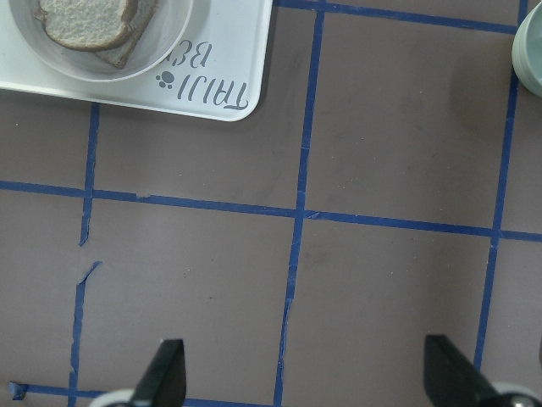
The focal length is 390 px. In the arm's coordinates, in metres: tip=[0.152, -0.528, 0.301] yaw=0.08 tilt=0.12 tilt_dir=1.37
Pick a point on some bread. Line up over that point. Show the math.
Bread: at (80, 25)
Where the gripper would land: (275, 254)
Error right in the image ≈ -0.201 m
Error up in the image ≈ 0.251 m
Image right, in the arm's axes = (cos(yaw), sin(yaw)) = (cos(0.08), sin(0.08)) = (0.997, 0.080)
Image up, in the arm's axes = (-sin(yaw), cos(yaw)) = (-0.080, 0.997)
Move = error right · image right + error up · image up = -0.201 · (0.997, 0.080) + 0.251 · (-0.080, 0.997) = (-0.220, 0.234) m
New position = tip + move = (0.152, -0.528) + (-0.220, 0.234) = (-0.068, -0.294) m
Distance to move = √((-0.220)² + 0.234²) = 0.321 m
Lined up before moving (within 0.02 m)? 0.321 ≥ 0.02, so no
